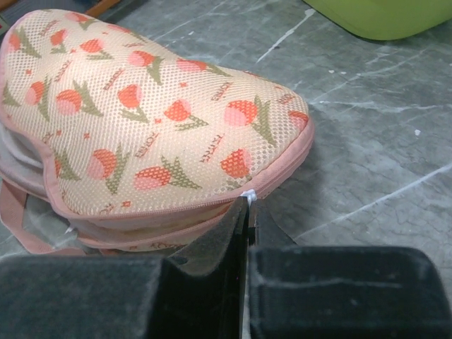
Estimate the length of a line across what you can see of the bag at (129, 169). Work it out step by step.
Physical size ≈ 15.3 cm
Endpoints: (101, 248), (171, 52)
Size in the image = √((171 - 101)² + (248 - 52)²) = 208 px
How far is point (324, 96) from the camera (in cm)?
26.4
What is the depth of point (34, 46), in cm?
24.1
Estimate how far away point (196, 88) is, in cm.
21.3
